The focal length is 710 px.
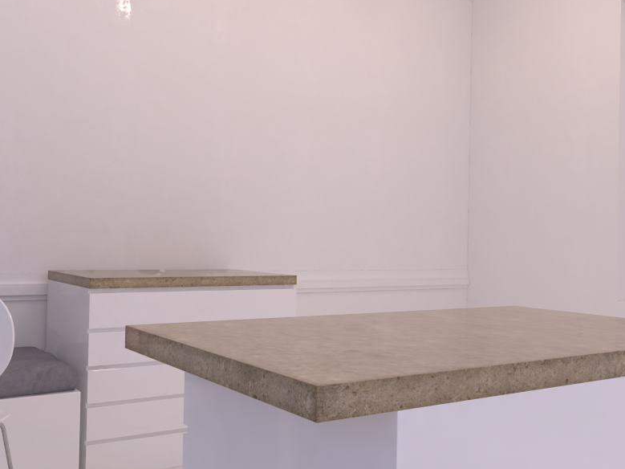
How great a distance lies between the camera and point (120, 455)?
9.83 ft

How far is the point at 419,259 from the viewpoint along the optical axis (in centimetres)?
495

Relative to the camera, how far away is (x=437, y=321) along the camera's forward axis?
1.61 metres

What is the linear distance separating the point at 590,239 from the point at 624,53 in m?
1.12

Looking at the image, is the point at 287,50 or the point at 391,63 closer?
the point at 287,50

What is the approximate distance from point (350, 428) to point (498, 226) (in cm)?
417

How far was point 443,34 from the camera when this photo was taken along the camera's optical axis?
5.07m

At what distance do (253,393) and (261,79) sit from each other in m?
3.41

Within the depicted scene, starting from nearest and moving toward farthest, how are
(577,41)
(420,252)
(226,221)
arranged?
(226,221) → (577,41) → (420,252)

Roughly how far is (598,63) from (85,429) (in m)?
3.58

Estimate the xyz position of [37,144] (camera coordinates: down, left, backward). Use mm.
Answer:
(-446, 1358, -3456)

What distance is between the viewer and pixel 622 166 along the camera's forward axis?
4.31 meters

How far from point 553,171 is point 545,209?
9.8 inches

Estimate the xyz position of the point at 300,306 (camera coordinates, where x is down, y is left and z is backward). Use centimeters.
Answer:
(44, 7, -437)

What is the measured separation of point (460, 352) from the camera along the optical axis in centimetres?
116

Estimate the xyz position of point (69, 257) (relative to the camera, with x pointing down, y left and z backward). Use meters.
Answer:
(0.12, 1.23, -3.55)

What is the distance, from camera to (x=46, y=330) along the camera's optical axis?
137 inches

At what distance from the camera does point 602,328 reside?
61.2 inches

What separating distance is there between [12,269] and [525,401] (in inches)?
114

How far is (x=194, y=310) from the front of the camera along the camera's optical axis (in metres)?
3.19

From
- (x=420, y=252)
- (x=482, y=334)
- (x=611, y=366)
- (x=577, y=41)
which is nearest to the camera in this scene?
(x=611, y=366)

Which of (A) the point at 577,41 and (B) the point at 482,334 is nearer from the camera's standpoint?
(B) the point at 482,334

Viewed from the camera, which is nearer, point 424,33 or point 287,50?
point 287,50
